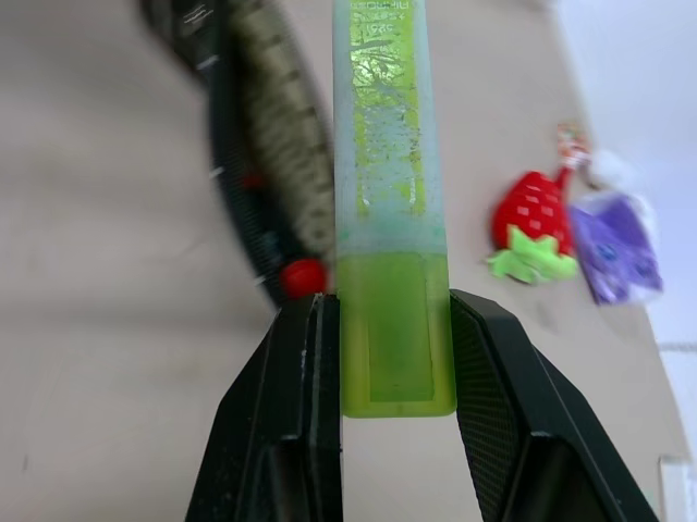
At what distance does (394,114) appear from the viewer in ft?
0.333

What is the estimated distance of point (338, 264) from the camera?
0.310 ft

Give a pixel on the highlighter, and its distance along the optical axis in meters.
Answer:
(387, 196), 0.096 meters

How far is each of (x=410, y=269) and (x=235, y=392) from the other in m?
0.044

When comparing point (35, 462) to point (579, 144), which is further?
point (579, 144)

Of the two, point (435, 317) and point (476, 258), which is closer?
point (435, 317)

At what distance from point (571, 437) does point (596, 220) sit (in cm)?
49.6

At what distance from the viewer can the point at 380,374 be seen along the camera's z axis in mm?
85

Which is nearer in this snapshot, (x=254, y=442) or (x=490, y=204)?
(x=254, y=442)

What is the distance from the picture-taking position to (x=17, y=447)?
0.182 m

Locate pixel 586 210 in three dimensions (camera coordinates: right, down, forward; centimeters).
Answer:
(27.6, -5.7, 48.3)

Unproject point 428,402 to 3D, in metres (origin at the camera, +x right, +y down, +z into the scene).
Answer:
(0.017, 0.028, 0.084)

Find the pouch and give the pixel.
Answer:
[272, 143]

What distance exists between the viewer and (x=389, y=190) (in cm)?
9.6

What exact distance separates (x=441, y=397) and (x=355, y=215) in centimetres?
4.2

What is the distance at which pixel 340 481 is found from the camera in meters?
0.062

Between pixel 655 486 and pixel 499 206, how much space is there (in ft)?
1.126

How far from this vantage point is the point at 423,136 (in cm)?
10.0

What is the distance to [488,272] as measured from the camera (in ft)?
1.252
